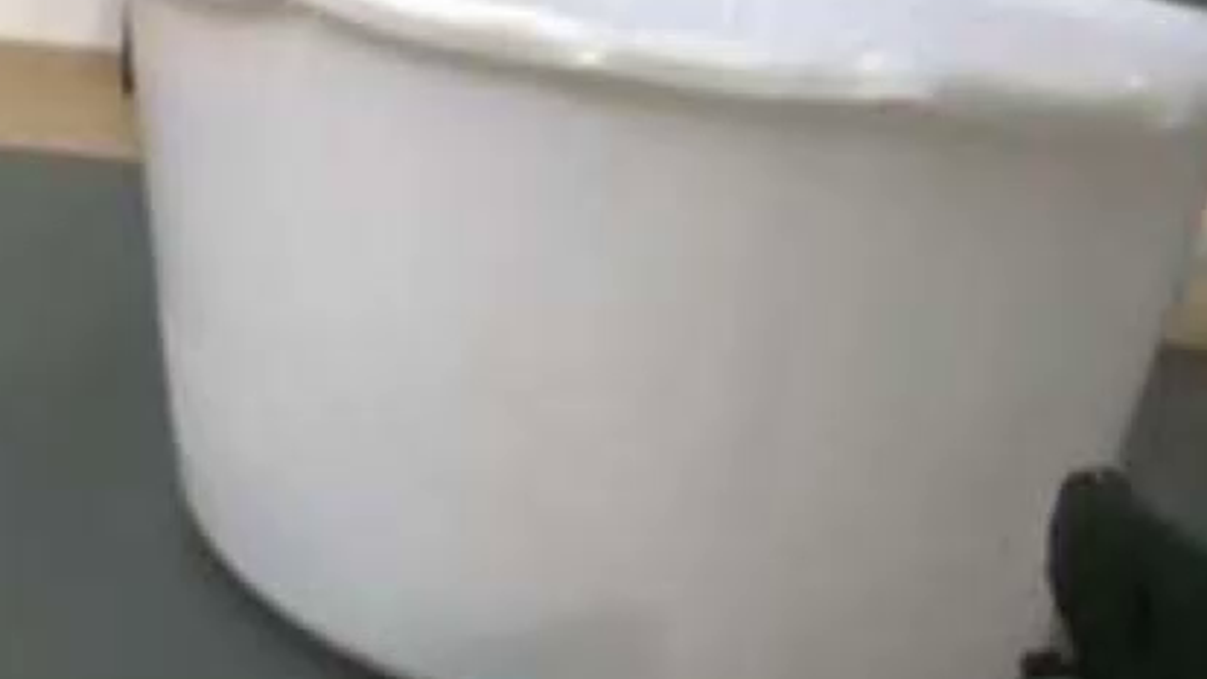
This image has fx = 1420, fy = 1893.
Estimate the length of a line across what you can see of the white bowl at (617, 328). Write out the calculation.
Actual span ≈ 17.2 cm
Edges: (158, 271), (1138, 394)
Span in the image = √((1138 - 158)² + (394 - 271)²) = 988 px
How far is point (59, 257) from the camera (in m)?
0.45
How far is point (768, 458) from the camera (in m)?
0.22
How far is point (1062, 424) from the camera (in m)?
0.23
